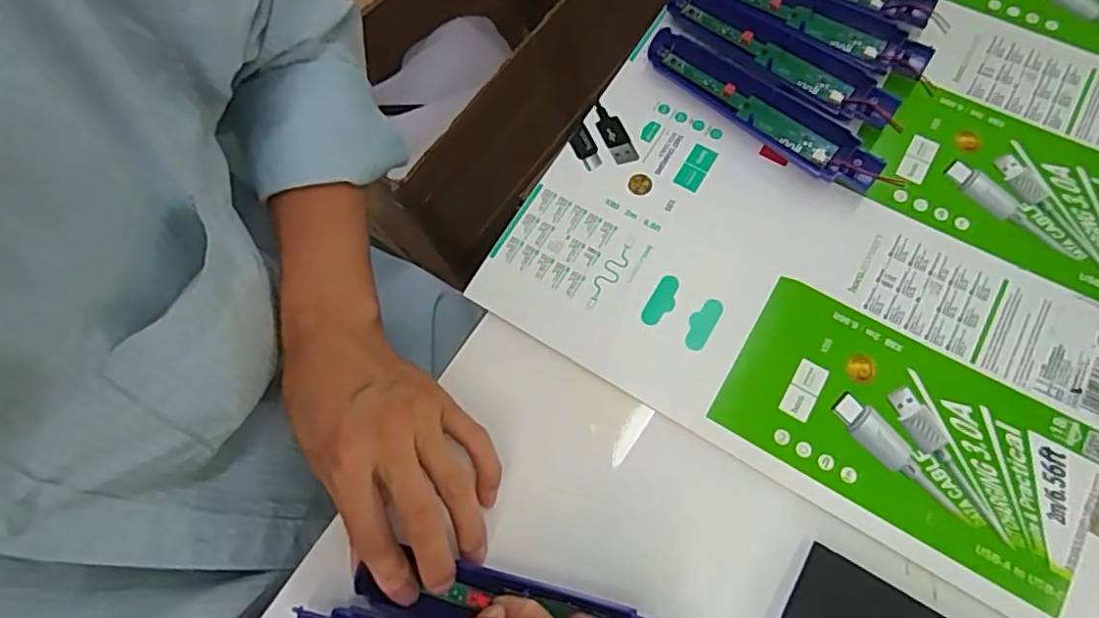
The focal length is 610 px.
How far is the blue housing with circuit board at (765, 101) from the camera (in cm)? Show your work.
Opposite edges: (651, 40), (876, 181)
Real span ≈ 17.7 cm
Span in pixels = √((876 − 651)² + (181 − 40)²) = 266 px
Distance = focal length × real span / span in pixels = 610 × 17.7 / 266 = 40.6 cm
